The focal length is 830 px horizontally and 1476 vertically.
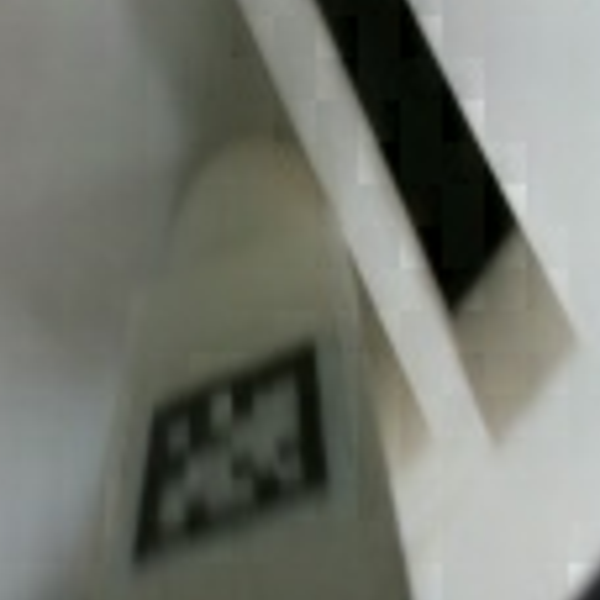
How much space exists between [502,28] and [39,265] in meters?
0.079

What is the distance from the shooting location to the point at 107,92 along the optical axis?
0.439ft

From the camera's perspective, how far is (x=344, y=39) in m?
0.133

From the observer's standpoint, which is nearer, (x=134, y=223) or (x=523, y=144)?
(x=523, y=144)

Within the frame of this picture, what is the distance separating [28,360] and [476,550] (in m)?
0.077

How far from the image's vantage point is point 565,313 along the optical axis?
120mm

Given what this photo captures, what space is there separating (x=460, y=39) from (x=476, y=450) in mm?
37

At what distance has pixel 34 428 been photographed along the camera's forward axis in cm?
14.6

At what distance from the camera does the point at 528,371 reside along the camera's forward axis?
0.123 metres

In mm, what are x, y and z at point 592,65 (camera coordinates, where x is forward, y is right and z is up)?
(111, 38, 17)

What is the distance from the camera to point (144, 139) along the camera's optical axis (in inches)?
5.35

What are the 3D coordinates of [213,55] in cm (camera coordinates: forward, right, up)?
(13.3, -1.4, 2.2)

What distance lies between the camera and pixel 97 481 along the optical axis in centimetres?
14.9

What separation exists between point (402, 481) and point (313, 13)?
0.146 ft

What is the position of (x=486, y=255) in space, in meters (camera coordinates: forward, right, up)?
(0.139, 0.031, 0.004)

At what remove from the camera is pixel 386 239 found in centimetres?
12.4

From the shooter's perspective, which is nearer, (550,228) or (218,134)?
(550,228)

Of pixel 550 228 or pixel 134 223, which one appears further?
pixel 134 223

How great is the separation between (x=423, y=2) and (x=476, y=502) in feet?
0.144

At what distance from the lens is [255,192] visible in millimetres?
126

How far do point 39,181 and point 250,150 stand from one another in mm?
36
